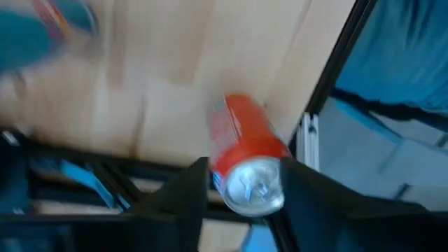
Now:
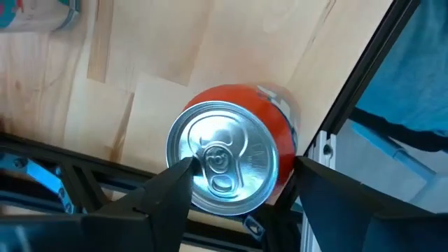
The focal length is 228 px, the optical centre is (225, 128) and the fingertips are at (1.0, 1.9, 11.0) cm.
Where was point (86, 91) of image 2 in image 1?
[106, 98]
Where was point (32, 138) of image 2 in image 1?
[63, 145]
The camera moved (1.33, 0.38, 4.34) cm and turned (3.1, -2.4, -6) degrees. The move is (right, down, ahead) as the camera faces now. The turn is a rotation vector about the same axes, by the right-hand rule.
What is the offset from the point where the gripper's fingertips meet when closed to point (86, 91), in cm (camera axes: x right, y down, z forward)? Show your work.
Match in image 1: (106, 98)
Lens distortion: small
With the camera's turn undone = (106, 98) rotated by (-3.1, 2.4, 6) degrees = (122, 100)
Disparity in x = 122 - 86 = 36 px
Pixels from centre = 122 - 225 = -103 px
Depth = (focal length * move right - pixels from centre * move ahead) / disparity = (228 * 1.33 - (-103) * 4.34) / 36 = (303.24 - (-447.02)) / 36 = 750.26 / 36 = 20.8 cm
Right of the camera = (x - centre x) * depth / focal length = (86 - 225) * 20.8 / 228 = -12.7 cm
Down from the camera = (y - centre y) * depth / focal length = (91 - 128) * 20.8 / 228 = -3.4 cm
Offset = (right, down, depth) - fingertips = (-12.7, -3.4, 20.8) - (1.0, 1.9, 11.0) = (-13.7, -5.3, 9.8) cm
Between the fingers? no
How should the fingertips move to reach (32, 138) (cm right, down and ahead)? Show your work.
Match in image 1: (63, 145)
Lens distortion: small
With the camera's turn undone = (63, 145) rotated by (-3.1, 2.4, 6) degrees = (75, 141)
Disparity in x = 75 - 32 = 43 px
Pixels from centre = 75 - 225 = -150 px
Depth = (focal length * move right - pixels from centre * move ahead) / disparity = (228 * 1.33 - (-150) * 4.34) / 43 = (303.24 - (-651)) / 43 = 954.24 / 43 = 22.2 cm
Right of the camera: about -19.1 cm
Down from the camera: about 1.1 cm
Offset = (right, down, depth) - fingertips = (-19.1, 1.1, 22.2) - (1.0, 1.9, 11.0) = (-20.1, -0.8, 11.2) cm
Between the fingers? no
